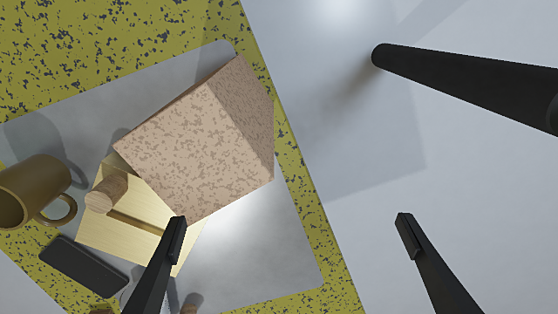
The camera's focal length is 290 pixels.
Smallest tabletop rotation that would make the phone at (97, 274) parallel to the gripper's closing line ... 49°
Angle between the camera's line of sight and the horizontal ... 65°
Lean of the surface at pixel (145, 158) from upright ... 90°
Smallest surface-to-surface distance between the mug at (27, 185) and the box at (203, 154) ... 23.8 centimetres
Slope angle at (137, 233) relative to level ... 1°
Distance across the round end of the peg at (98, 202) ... 3.4 centimetres
